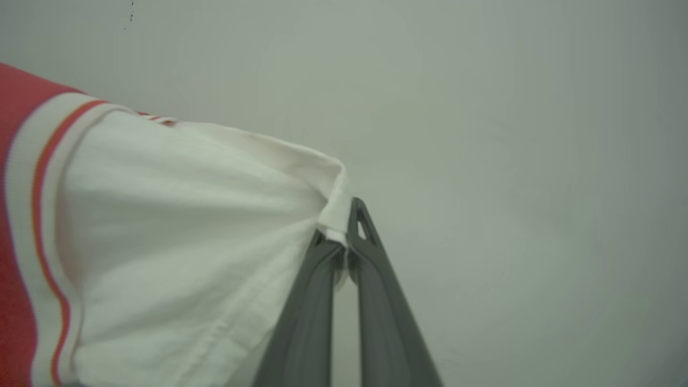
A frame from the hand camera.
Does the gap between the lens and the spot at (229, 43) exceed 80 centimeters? No
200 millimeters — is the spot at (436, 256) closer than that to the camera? No
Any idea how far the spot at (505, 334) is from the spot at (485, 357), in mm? Around 63 millimeters
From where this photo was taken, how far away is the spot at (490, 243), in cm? Around 44.0 centimeters
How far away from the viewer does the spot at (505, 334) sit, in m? Around 0.478 meters
